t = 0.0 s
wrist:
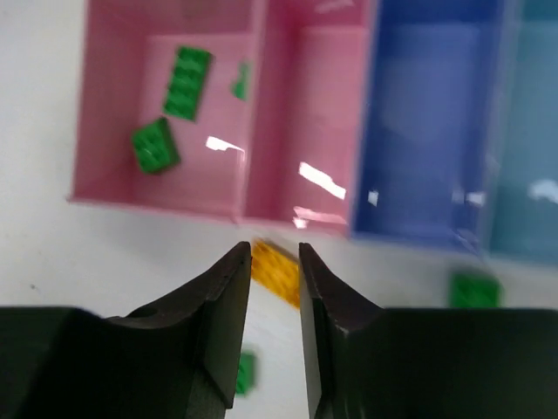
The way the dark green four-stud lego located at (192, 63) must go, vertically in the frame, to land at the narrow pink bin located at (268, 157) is down.
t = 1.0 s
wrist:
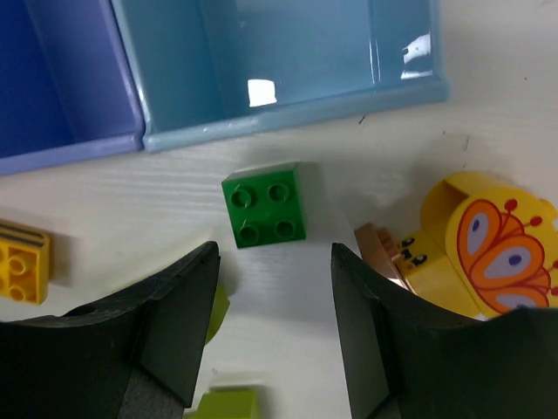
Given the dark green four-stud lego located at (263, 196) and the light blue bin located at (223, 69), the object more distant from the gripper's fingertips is the light blue bin.
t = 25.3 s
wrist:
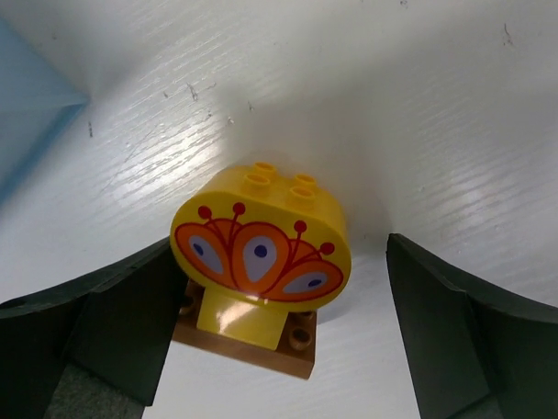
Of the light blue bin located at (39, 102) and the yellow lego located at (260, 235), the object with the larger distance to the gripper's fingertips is the light blue bin.
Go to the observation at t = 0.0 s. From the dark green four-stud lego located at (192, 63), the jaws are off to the right as seen in the photo.
